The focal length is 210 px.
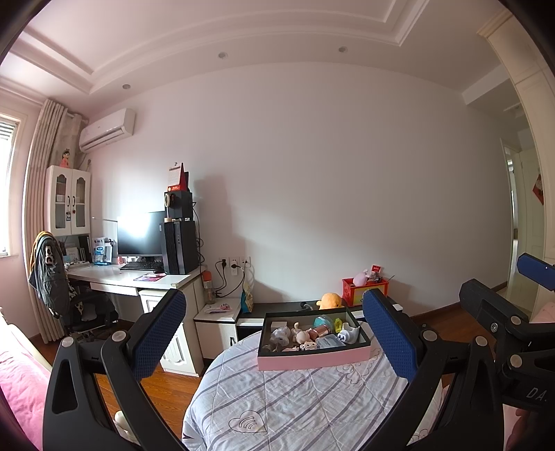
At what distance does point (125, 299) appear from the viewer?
1.779m

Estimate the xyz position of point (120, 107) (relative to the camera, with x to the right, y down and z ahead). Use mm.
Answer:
(-1787, -1423, 1731)

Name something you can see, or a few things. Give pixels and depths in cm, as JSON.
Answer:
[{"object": "striped grey quilted cover", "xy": [295, 399], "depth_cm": 33.1}, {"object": "shallow pink box", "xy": [314, 361], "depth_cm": 43.5}, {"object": "white desk", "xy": [139, 285], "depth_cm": 116.3}]

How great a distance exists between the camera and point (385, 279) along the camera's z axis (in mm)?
1517

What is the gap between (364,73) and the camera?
1.596 metres

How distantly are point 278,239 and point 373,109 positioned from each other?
1.507 meters

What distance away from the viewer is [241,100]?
1666 mm

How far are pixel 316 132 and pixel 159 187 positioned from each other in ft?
4.800

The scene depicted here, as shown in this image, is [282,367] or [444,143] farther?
[444,143]

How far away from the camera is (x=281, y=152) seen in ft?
5.450

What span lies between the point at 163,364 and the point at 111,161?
6.681ft

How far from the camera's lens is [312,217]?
1.657 meters

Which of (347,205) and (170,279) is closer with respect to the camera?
(170,279)

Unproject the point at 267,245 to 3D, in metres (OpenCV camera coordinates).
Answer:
(-0.035, 0.137, 1.673)

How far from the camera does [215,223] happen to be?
168.7 cm

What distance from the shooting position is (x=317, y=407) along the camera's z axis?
0.299 m

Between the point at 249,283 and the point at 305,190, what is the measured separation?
0.869 metres

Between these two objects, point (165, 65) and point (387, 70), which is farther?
point (387, 70)
